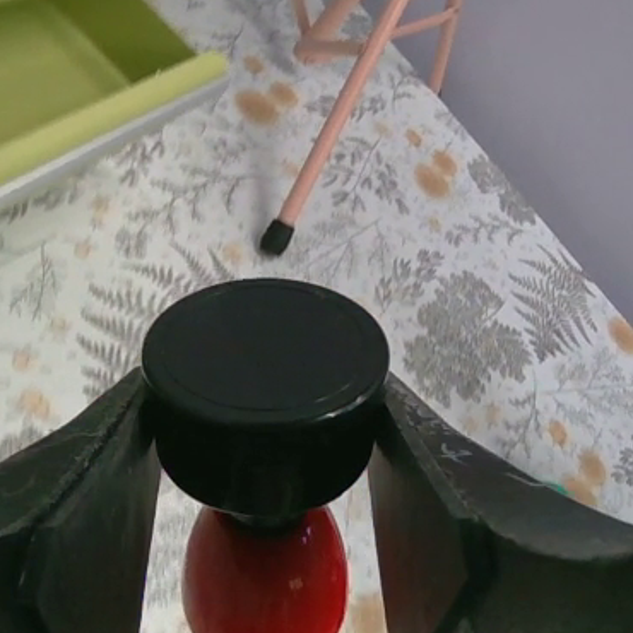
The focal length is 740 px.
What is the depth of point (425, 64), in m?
0.792
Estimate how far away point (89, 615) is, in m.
0.088
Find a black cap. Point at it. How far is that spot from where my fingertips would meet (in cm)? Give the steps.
Where the fingertips would meet: pixel (262, 386), depth ~ 14.9 cm
Black cap: pixel (267, 354), depth ~ 12.3 cm
Ahead = object depth - fingertip depth = 12.3 - 14.9 = -2.6 cm
Right of the fingertips ~ 0.1 cm
Down from the fingertips ~ -0.9 cm
Total distance = sqrt(ahead**2 + right**2 + down**2) = sqrt((-2.6)**2 + 0.1**2 + (-0.9)**2) = 2.8 cm
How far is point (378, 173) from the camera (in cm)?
65.6
